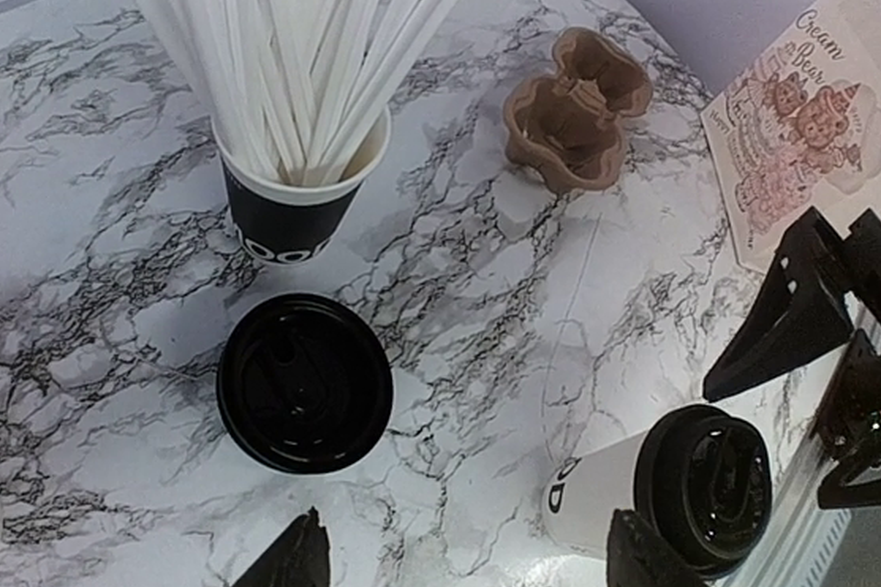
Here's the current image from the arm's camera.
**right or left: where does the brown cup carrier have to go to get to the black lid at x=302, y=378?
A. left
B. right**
A. left

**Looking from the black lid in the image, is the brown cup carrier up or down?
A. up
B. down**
A. up

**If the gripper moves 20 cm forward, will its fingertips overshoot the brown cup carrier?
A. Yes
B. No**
B. No

